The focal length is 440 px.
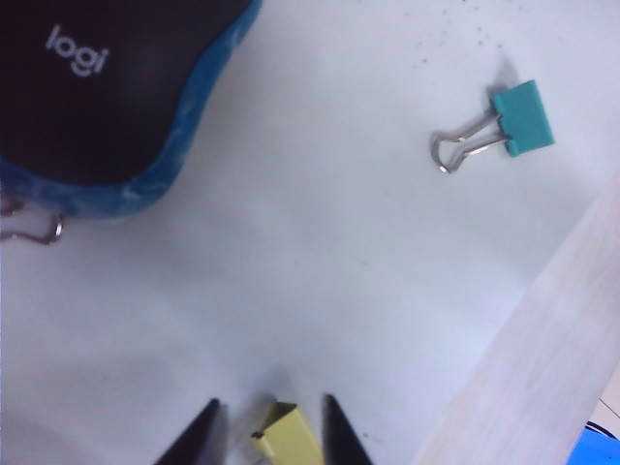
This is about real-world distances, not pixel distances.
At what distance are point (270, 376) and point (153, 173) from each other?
7.7 cm

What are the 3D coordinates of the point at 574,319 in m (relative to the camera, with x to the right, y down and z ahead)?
(0.159, 0.053, 0.273)

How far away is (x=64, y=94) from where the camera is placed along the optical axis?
0.299 feet

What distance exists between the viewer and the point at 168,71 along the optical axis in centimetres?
10.0

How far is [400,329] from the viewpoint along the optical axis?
16.4 cm

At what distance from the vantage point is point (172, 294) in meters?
0.13

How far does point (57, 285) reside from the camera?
0.12 m

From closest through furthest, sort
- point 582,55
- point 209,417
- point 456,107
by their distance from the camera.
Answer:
1. point 209,417
2. point 456,107
3. point 582,55

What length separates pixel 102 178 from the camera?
0.10 metres

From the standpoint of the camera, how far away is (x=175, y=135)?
107 millimetres

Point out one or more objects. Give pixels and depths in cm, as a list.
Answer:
- yellow clip (288, 439): 13.7 cm
- white table (320, 281): 15.2 cm

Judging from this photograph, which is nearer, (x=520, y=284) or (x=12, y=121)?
(x=12, y=121)

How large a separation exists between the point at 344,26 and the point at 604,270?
0.777 ft

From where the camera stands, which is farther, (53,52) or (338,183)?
(338,183)

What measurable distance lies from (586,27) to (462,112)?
83mm

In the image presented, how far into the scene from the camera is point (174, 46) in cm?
10.0

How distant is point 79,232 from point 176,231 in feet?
0.09

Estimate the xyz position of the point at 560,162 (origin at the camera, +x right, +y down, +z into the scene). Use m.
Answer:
(0.106, -0.031, 0.193)
